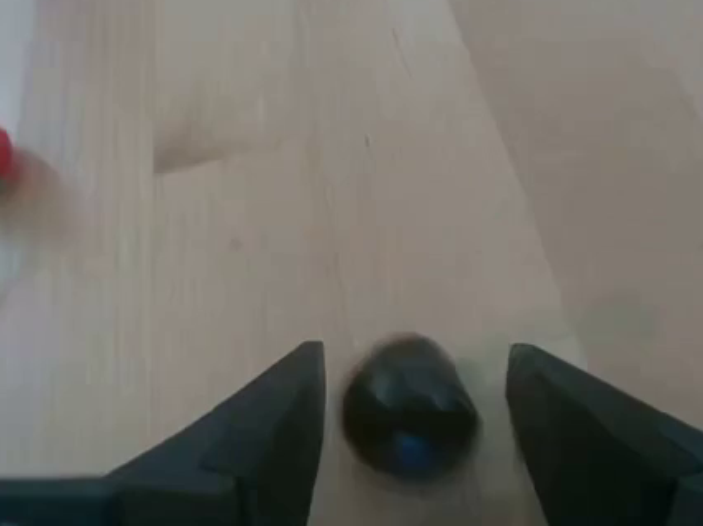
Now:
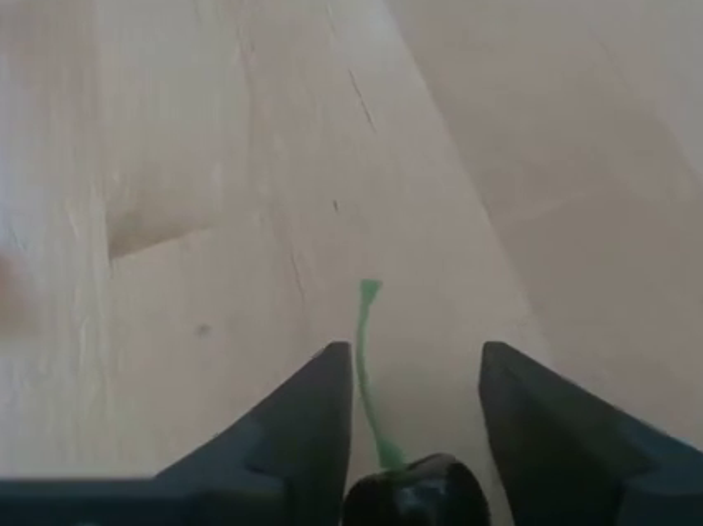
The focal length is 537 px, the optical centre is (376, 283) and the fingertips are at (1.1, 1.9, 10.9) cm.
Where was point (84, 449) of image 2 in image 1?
[119, 346]
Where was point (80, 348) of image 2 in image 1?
[120, 254]
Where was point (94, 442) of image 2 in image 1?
[129, 341]
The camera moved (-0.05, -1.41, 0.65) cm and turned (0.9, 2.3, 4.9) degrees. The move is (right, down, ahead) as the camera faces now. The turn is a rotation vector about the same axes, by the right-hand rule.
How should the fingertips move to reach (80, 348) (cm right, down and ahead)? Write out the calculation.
Match in image 1: (120, 254)
Lens distortion: small
Corrected for the turn = (120, 254) rotated by (-0.9, -2.3, -4.9) degrees = (92, 285)
Parallax in y = 285 - 348 = -63 px
Pixels from centre = 285 - 283 = 2 px
Depth = (focal length * move down - pixels from centre * move ahead) / parallax = (537 * (-1.41) - 2 * 0.65) / (-63) = (-757.17 - 1.3) / (-63) = -758.47 / (-63) = 12.0 cm
Right of the camera = (x - centre x) * depth / focal length = (80 - 376) * 12.0 / 537 = -6.6 cm
Down from the camera = (y - centre y) * depth / focal length = (348 - 283) * 12.0 / 537 = 1.5 cm
From the fingertips = (right, down, depth) - fingertips = (-6.6, 1.5, 12.0) - (1.1, 1.9, 10.9) = (-7.7, -0.4, 1.1) cm
Would the fingertips close on that exact spot? no
